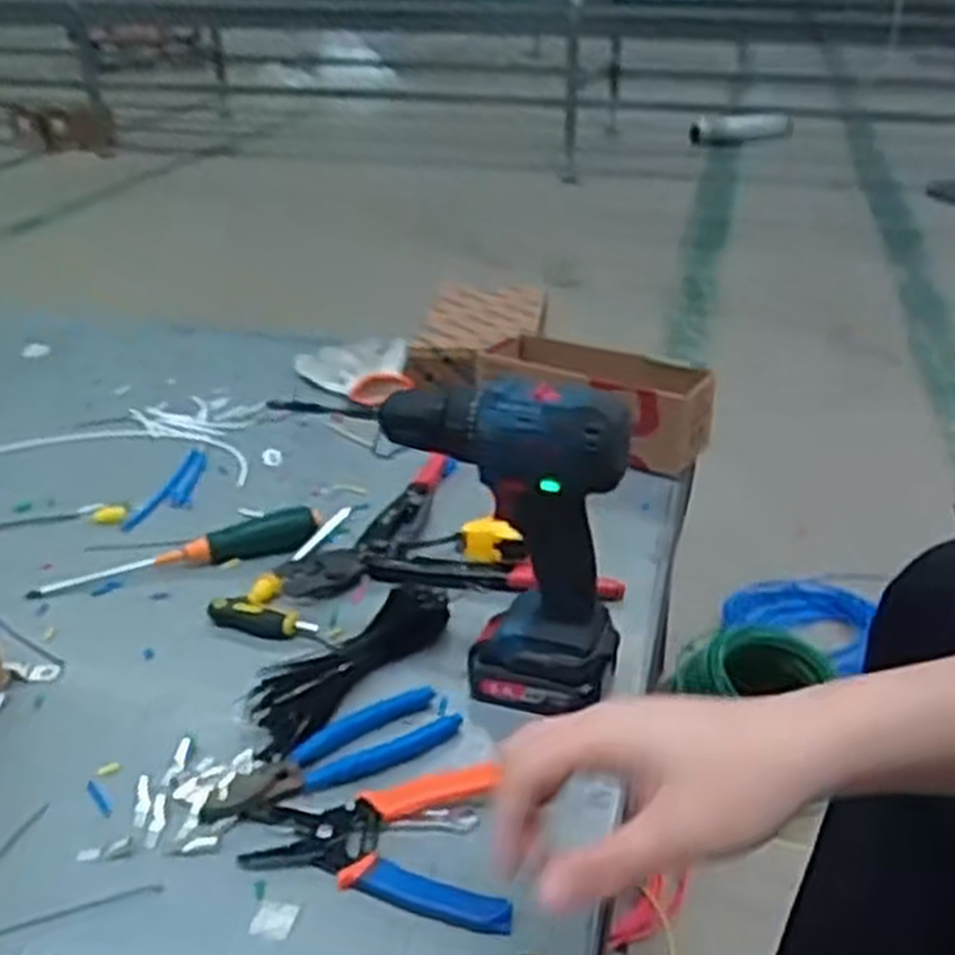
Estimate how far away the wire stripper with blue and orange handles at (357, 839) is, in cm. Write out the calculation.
Opposite edges: (258, 814), (492, 788)
Real size across the view ≈ 13.4 cm
Size in pixels = √((492 - 258)² + (814 - 788)²) = 235 px
Focal length ≈ 1050 px
Depth = focal length · real size / size in pixels = 1050 · 13.4 / 235 = 59.9 cm
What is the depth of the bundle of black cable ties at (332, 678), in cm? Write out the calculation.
Opposite edges: (261, 729), (440, 593)
Real size across the view ≈ 15.5 cm
Size in pixels = √((440 - 261)² + (729 - 593)²) = 225 px
Depth = focal length · real size / size in pixels = 1050 · 15.5 / 225 = 72.3 cm
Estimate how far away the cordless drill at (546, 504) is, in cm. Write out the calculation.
Opposite edges: (506, 380), (506, 708)
Real size across the view ≈ 21.2 cm
Size in pixels = 708 - 380 = 328 px
Depth = focal length · real size / size in pixels = 1050 · 21.2 / 328 = 67.9 cm
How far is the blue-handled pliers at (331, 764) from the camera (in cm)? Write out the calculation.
Opposite edges: (199, 818), (458, 715)
Real size across the view ≈ 17.2 cm
Size in pixels = √((458 - 199)² + (818 - 715)²) = 279 px
Depth = focal length · real size / size in pixels = 1050 · 17.2 / 279 = 64.7 cm
